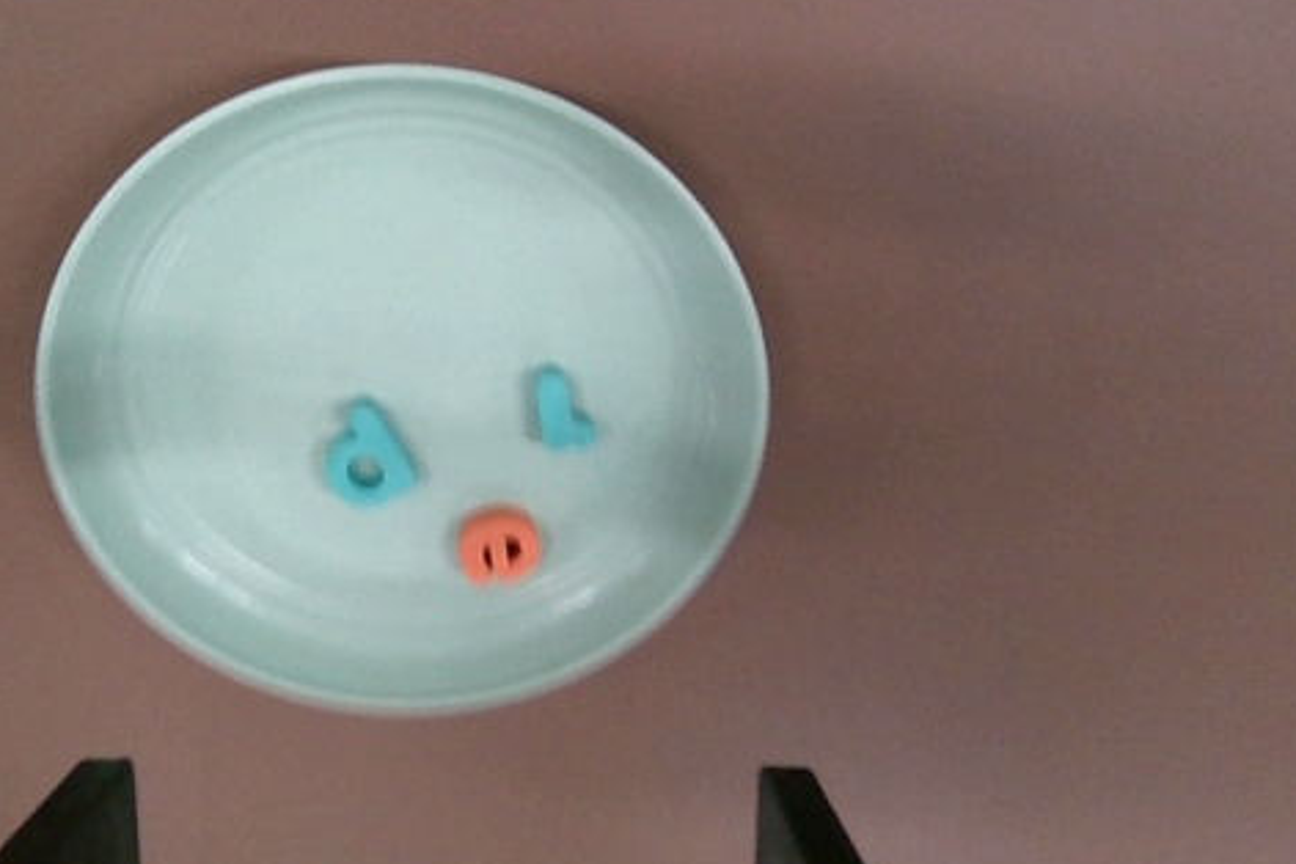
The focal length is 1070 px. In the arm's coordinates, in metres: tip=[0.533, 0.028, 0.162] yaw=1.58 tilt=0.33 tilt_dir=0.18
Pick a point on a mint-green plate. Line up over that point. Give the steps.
Mint-green plate: pixel (400, 235)
Spot straight below the gripper: (450, 371)
Error right in the image ≈ -0.013 m
Error up in the image ≈ 0.042 m
Image right, in the arm's axes = (cos(yaw), sin(yaw)) = (cos(1.58), sin(1.58)) = (-0.009, 1.000)
Image up, in the arm's axes = (-sin(yaw), cos(yaw)) = (-1.000, -0.009)
Move = error right * image right + error up * image up = -0.013 * (-0.009, 1.000) + 0.042 * (-1.000, -0.009) = (-0.042, -0.013) m
New position = tip + move = (0.533, 0.028) + (-0.042, -0.013) = (0.491, 0.015) m
Length of the move = sqrt((-0.042)^2 + (-0.013)^2) = 0.044 m
Lined up to begin with (within 0.02 m)? 0.044 >= 0.02, so no
